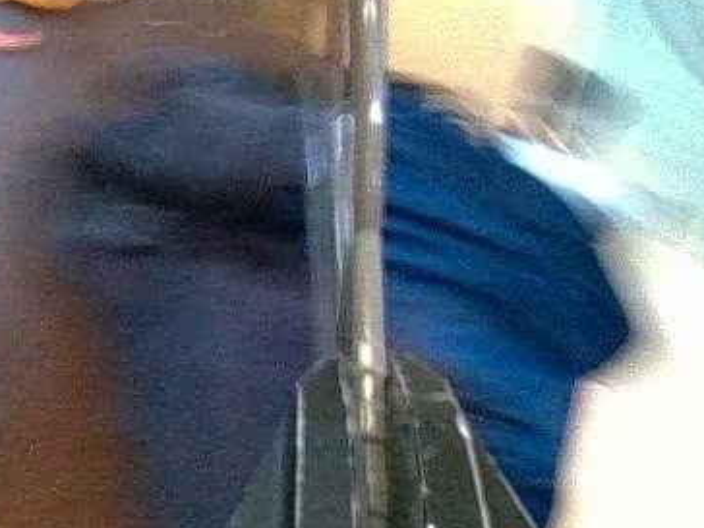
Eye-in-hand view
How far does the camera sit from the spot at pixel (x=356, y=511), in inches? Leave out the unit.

3.0

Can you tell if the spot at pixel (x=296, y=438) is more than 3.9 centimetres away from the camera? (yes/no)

Yes.

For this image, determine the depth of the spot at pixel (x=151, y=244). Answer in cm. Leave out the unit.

37.3

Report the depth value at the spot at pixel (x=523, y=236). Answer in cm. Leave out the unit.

41.7

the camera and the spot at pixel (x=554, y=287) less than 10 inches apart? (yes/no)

No.

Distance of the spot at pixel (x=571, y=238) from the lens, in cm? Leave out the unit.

43.2

